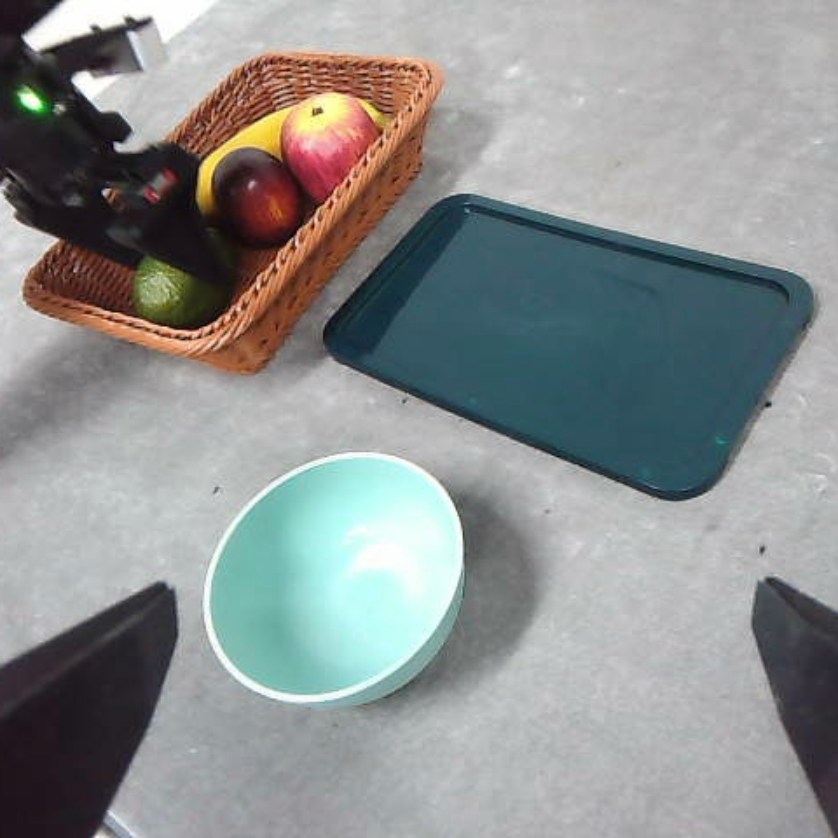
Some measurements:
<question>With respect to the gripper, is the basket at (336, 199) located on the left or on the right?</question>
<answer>Left</answer>
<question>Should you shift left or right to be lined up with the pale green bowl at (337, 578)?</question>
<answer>Left</answer>
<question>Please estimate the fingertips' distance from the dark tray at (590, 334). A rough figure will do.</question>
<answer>36 centimeters</answer>
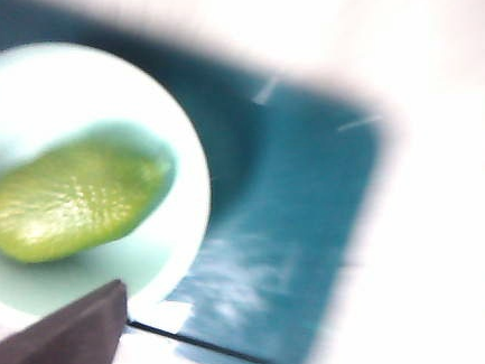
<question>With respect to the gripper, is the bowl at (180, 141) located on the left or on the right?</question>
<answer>Left</answer>
